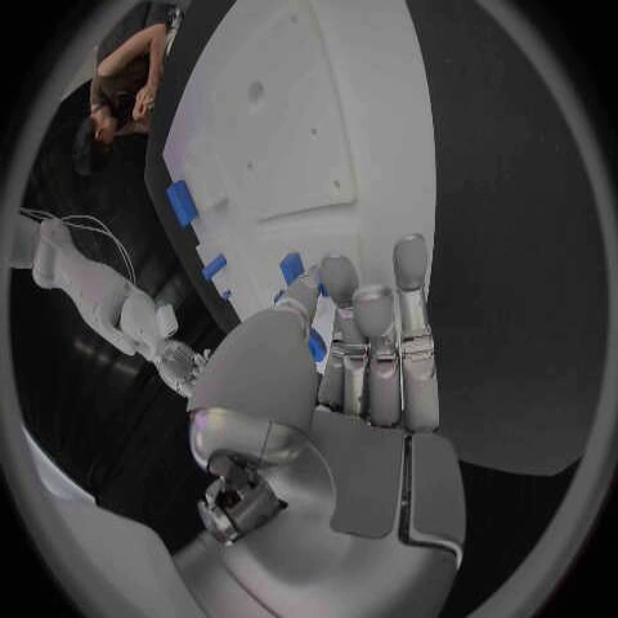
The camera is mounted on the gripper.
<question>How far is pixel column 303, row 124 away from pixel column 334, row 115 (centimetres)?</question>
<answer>Looks like 2.2cm.</answer>
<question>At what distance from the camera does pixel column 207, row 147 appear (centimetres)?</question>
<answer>Somewhere near 14.2cm.</answer>
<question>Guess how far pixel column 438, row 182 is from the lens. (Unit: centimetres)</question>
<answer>Around 7.4cm.</answer>
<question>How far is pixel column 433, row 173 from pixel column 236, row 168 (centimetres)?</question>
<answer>Just about 16.5cm.</answer>
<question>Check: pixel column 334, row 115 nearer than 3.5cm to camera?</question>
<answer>No</answer>
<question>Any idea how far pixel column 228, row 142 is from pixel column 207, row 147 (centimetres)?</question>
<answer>The distance is about 4.3cm.</answer>
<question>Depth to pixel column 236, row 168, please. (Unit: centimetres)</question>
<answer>Looks like 14.0cm.</answer>
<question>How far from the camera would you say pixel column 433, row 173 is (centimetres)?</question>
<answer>That's 7.0cm.</answer>
